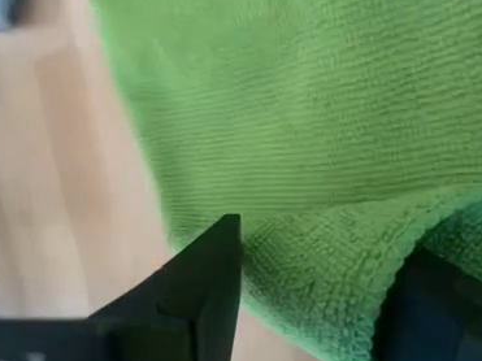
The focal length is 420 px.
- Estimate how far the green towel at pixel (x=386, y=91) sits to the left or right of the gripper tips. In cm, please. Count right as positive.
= +1.9
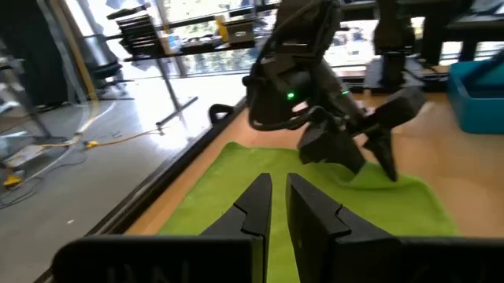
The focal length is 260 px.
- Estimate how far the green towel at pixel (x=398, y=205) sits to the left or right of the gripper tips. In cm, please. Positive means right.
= +18.1
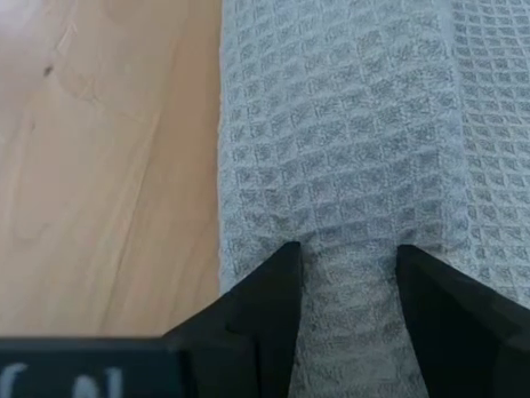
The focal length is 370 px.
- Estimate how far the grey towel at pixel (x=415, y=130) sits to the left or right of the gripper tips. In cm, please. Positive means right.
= +1.8
